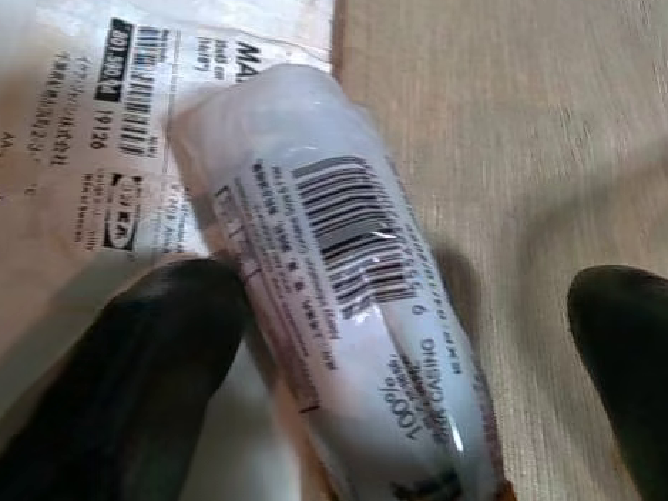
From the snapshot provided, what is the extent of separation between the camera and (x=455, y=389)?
8.9cm

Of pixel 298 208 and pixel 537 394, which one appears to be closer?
pixel 298 208

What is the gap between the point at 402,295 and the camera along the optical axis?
0.303 ft

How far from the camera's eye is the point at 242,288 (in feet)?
0.344

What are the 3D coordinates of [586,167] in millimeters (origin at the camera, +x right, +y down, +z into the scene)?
(80, -26, 179)

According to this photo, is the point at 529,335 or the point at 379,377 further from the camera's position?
the point at 529,335

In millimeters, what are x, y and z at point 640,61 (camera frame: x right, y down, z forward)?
(128, -79, 231)

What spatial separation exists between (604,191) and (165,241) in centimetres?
13.5

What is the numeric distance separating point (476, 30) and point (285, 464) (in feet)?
0.504

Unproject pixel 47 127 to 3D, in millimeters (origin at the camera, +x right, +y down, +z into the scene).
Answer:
(-55, -24, 112)

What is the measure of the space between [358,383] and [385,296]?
0.55 inches

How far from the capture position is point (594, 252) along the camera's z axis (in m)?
0.161

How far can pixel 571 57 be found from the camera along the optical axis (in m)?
0.209

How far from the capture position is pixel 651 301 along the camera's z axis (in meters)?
0.080

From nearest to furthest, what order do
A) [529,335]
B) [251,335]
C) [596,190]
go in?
1. [251,335]
2. [529,335]
3. [596,190]

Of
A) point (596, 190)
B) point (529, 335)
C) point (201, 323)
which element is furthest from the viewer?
point (596, 190)

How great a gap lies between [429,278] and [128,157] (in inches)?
2.54

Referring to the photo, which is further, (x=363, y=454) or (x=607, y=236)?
(x=607, y=236)

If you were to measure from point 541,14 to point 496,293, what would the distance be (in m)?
0.133

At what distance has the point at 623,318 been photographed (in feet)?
0.277

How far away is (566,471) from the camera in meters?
0.126

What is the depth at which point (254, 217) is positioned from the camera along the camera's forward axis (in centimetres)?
10.1

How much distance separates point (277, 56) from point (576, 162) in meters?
0.099
